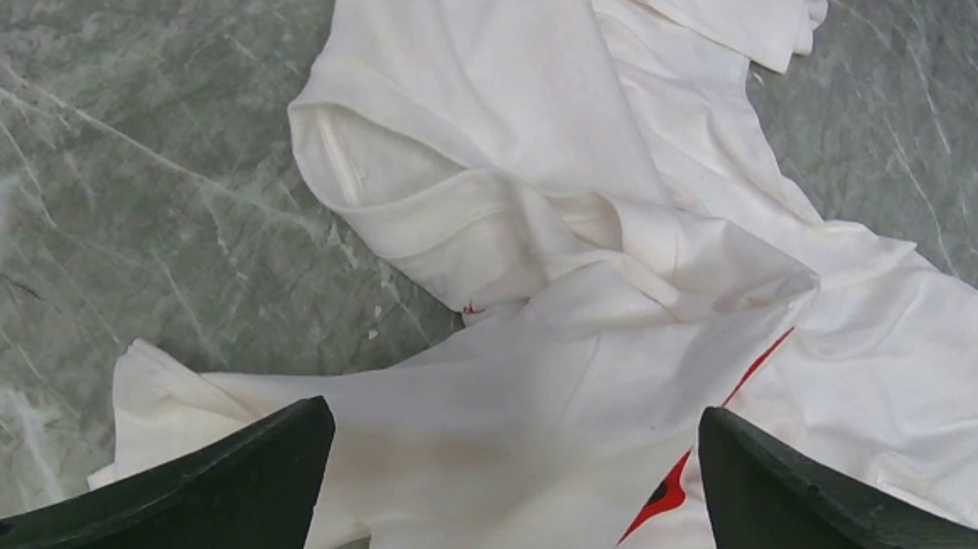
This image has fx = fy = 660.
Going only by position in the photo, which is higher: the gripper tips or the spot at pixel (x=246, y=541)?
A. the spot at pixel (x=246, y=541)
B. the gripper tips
B. the gripper tips
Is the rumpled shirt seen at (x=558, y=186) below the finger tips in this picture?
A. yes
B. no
B. no
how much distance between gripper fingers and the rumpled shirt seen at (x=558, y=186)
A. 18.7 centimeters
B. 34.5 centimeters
A. 18.7 centimeters
